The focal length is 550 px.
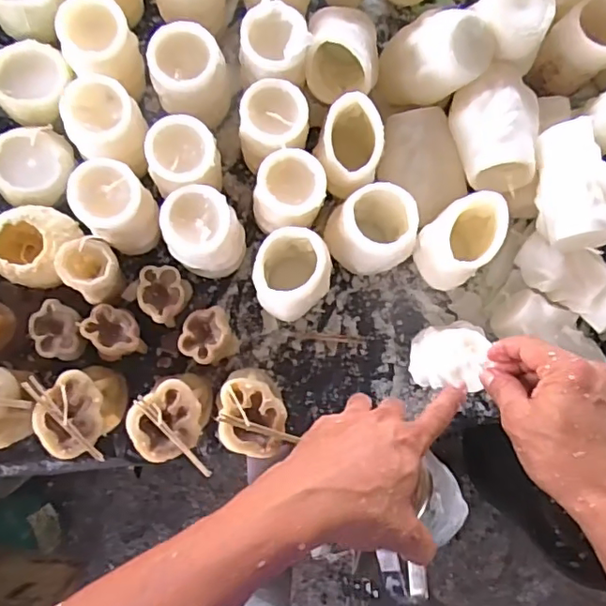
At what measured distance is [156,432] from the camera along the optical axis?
478 millimetres

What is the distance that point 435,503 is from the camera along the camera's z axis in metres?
0.406

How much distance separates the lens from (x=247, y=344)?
0.566 metres

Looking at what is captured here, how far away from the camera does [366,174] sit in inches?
19.22

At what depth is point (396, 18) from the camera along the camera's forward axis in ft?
1.990

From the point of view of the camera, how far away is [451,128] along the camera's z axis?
0.540 meters

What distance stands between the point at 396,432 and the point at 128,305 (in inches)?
12.09

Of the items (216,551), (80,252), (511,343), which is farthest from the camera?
(80,252)

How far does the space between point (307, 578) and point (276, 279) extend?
2.741ft

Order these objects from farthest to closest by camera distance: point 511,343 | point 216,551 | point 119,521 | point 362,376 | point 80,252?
1. point 119,521
2. point 362,376
3. point 80,252
4. point 511,343
5. point 216,551

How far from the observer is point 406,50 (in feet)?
1.759

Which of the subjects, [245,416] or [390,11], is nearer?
[245,416]

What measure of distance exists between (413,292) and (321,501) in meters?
0.297

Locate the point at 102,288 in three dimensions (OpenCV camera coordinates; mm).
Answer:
(-172, -13, 476)

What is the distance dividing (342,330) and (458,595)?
0.953 m

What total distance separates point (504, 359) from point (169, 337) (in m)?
0.318

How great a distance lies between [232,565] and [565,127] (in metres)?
0.459

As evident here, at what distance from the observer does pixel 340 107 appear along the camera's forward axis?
49.0cm

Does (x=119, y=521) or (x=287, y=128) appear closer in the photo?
(x=287, y=128)

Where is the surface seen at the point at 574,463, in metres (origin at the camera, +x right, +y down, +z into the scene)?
(0.176, 0.104, 0.359)

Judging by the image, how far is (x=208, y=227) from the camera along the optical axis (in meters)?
0.473

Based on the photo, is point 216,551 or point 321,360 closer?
point 216,551

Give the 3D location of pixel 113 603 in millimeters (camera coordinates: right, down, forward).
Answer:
(-99, 157, 289)
